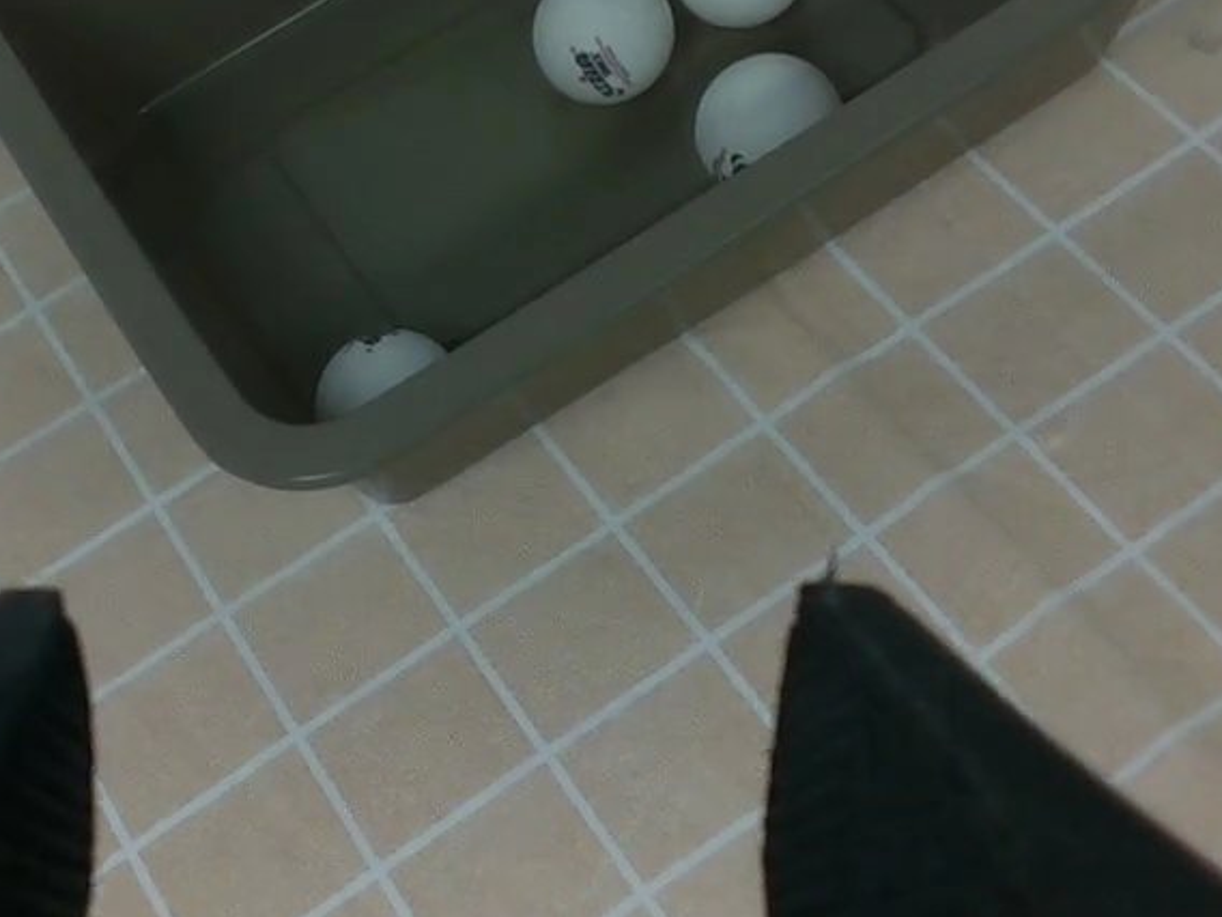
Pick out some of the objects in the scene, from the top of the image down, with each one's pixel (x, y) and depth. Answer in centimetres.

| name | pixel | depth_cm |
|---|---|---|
| white ball | [762, 102] | 51.3 |
| white ball | [362, 371] | 49.1 |

